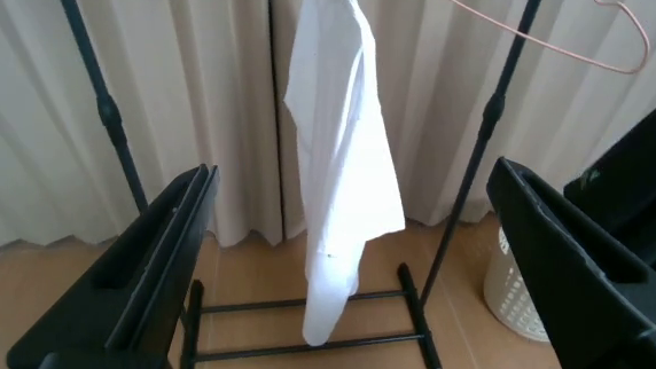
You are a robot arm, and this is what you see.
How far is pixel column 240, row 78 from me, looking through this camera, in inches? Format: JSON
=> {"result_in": 41.7}
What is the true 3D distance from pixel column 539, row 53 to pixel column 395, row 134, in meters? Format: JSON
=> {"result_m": 0.477}
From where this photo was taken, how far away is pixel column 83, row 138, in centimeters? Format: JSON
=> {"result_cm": 112.1}
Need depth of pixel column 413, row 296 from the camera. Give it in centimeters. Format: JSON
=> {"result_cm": 131.9}
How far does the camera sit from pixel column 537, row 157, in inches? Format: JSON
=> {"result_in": 55.4}
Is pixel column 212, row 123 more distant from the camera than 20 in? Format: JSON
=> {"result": true}
